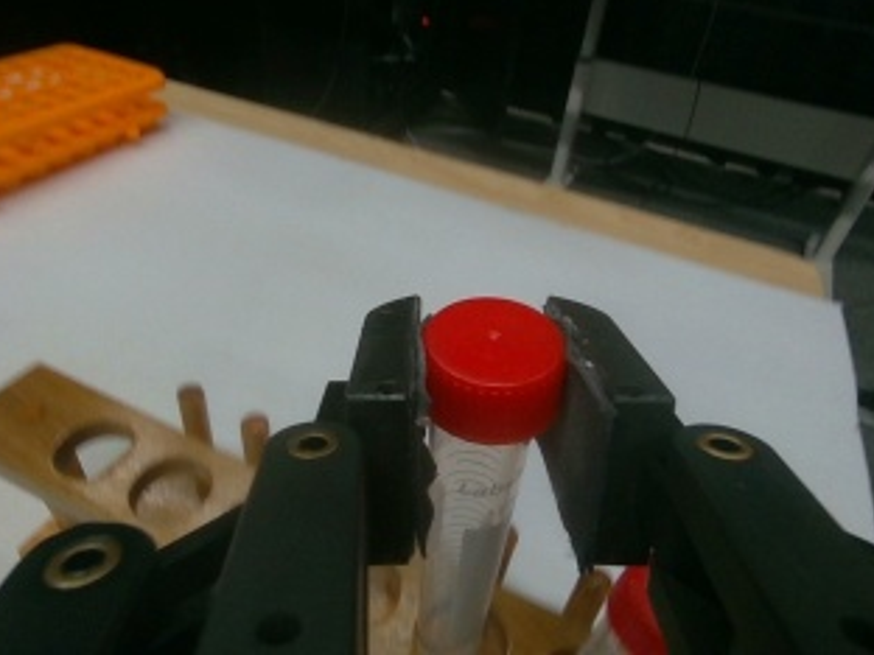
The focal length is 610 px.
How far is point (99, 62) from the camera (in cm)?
53.2
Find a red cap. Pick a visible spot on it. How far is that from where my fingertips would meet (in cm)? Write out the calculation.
Where the fingertips would meet: at (470, 353), depth ≈ 11.2 cm
Red cap: at (519, 368), depth ≈ 8.3 cm
Ahead = object depth − fingertip depth = 8.3 − 11.2 = -2.9 cm
Right of the fingertips ≈ 0.4 cm
Down from the fingertips ≈ 0.0 cm
Distance = √(ahead² + right² + down²) = √((-2.9)² + 0.4² + 0.0²) = 2.9 cm
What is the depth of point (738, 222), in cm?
178.6
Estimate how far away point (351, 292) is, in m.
0.387
